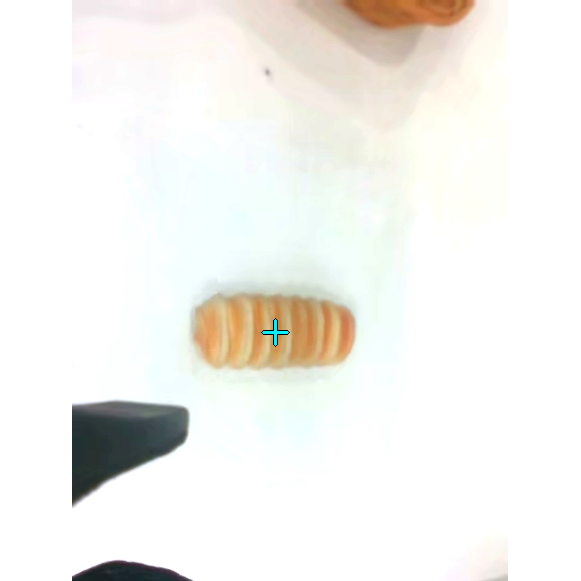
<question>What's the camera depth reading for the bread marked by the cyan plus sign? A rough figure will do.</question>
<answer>462 mm</answer>
